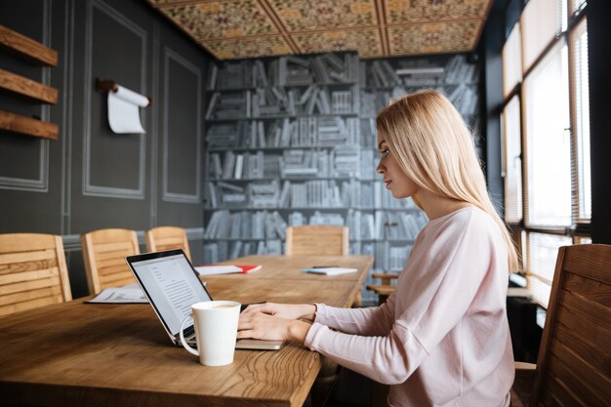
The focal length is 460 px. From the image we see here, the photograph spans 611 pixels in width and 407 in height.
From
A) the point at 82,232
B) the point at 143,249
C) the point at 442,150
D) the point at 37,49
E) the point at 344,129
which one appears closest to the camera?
the point at 442,150

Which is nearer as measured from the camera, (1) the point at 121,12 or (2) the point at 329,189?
(1) the point at 121,12

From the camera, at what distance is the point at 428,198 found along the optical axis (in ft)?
3.60

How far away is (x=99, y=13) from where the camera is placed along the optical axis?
346cm

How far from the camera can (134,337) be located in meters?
1.00

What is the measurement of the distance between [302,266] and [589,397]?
66.3 inches

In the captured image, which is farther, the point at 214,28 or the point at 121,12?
the point at 214,28

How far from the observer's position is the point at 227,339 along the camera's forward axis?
2.60 ft

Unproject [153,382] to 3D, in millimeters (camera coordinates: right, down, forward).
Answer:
(-236, 278, 721)

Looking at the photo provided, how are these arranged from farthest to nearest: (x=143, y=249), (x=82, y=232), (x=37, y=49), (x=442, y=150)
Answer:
1. (x=143, y=249)
2. (x=82, y=232)
3. (x=37, y=49)
4. (x=442, y=150)

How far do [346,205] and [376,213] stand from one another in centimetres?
34

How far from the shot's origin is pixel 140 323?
1.13m

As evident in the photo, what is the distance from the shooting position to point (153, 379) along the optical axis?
2.41ft

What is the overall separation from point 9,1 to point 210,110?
2.66m

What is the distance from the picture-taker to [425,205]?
112cm

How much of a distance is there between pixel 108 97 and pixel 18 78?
897mm

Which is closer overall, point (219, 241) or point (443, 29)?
point (443, 29)

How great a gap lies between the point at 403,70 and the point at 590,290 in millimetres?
4482

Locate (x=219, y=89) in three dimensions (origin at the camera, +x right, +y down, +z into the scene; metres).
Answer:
(-0.98, -1.29, 5.23)

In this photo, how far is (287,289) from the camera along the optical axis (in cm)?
167

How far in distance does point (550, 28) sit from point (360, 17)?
68.1 inches

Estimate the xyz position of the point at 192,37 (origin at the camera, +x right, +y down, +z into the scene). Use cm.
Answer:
(-113, -166, 462)

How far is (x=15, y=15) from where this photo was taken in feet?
8.87
